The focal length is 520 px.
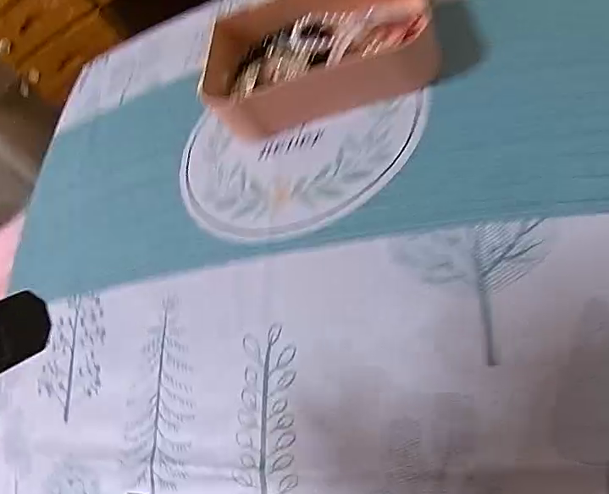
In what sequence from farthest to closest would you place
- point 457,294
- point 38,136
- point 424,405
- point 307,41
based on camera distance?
point 38,136
point 307,41
point 457,294
point 424,405

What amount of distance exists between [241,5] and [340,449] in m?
0.474

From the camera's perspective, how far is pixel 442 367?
258 mm

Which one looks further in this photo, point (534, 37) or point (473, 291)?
point (534, 37)

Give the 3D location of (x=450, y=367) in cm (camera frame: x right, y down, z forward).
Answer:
(7.6, 6.2, 25.6)

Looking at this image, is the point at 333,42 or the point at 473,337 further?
the point at 333,42

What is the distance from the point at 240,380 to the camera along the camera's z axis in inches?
12.07

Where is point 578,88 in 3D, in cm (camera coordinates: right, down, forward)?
(17.9, -11.7, 30.7)

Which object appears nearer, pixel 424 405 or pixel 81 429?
pixel 424 405

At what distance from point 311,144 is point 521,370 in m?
0.218

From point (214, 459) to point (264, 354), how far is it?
0.071 metres

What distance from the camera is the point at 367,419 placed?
0.262 m

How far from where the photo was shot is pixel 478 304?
26.6 cm

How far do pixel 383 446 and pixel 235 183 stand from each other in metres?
0.223

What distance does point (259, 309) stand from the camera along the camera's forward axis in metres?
0.325

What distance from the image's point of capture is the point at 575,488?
0.201m

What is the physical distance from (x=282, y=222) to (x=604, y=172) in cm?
20.9

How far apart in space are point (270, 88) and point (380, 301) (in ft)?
0.558

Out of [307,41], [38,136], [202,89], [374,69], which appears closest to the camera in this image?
[374,69]

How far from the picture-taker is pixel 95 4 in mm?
1045

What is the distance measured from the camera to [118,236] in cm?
42.4

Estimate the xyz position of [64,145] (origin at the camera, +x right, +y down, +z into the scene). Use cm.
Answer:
(-27.9, -12.9, 55.3)

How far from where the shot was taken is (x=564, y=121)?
0.980 feet
